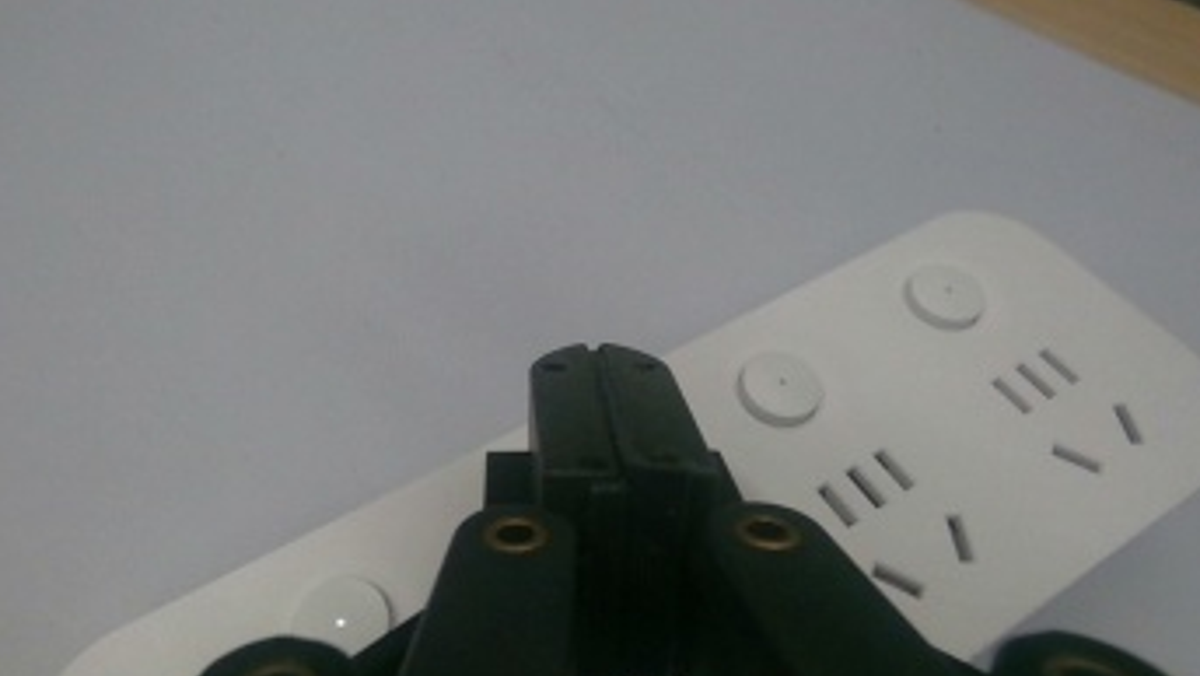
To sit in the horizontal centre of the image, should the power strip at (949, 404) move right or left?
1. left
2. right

1.

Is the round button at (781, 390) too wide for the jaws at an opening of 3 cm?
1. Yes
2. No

2.

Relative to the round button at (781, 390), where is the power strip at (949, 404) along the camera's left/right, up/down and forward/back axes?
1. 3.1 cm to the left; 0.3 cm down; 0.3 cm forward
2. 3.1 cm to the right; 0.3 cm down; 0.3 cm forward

2.

